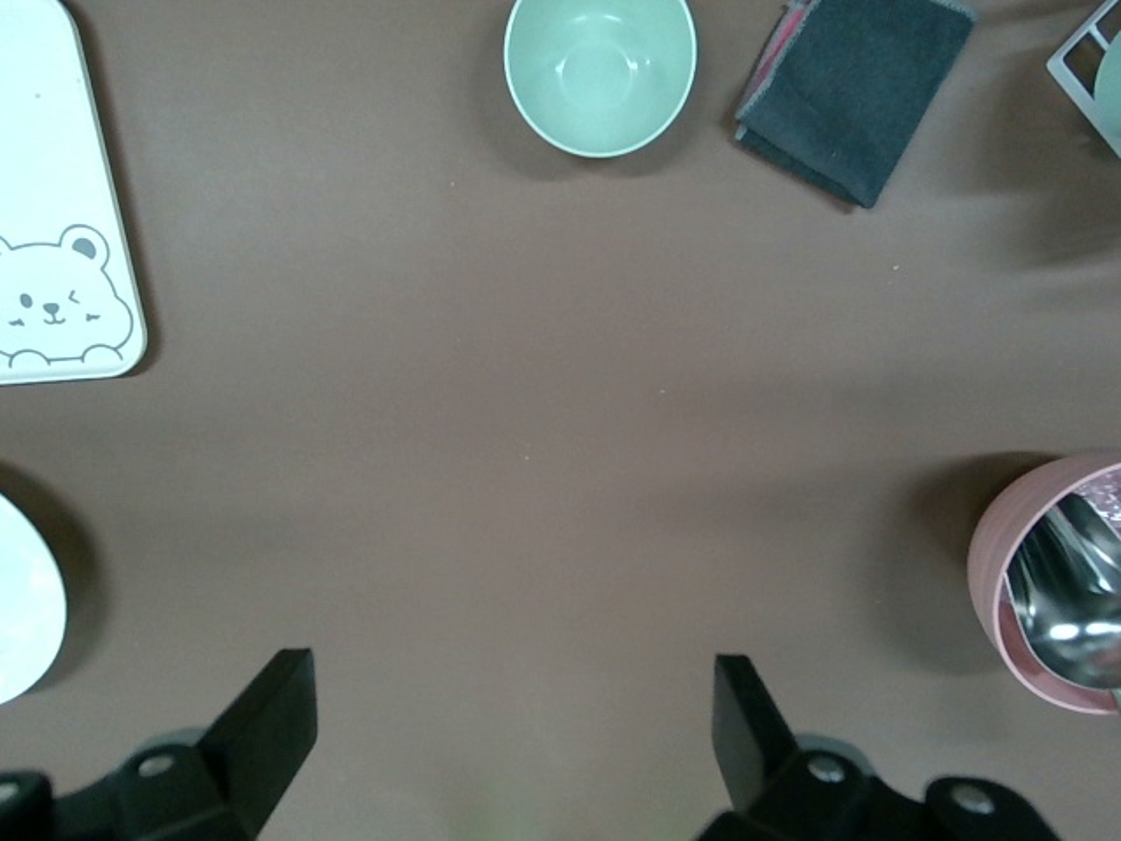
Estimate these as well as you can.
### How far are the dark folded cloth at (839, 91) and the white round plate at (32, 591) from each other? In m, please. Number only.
0.734

